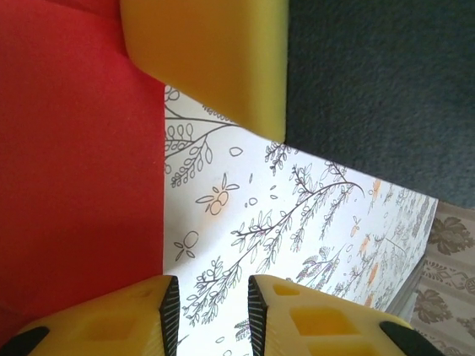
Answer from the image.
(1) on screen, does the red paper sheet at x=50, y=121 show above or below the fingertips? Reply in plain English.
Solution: In the image, the red paper sheet at x=50, y=121 is above the fingertips.
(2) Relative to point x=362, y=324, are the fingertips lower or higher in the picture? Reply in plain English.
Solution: In the picture, the fingertips appear higher than point x=362, y=324.
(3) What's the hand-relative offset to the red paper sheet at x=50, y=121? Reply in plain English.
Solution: To bring the fingertips to the red paper sheet at x=50, y=121, the gripper must move 3.1 cm left, 5.3 cm up and 1.0 cm back.
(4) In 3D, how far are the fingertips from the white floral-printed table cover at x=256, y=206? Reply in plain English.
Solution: Right now, the white floral-printed table cover is 3.9 cm from the gripper tips.
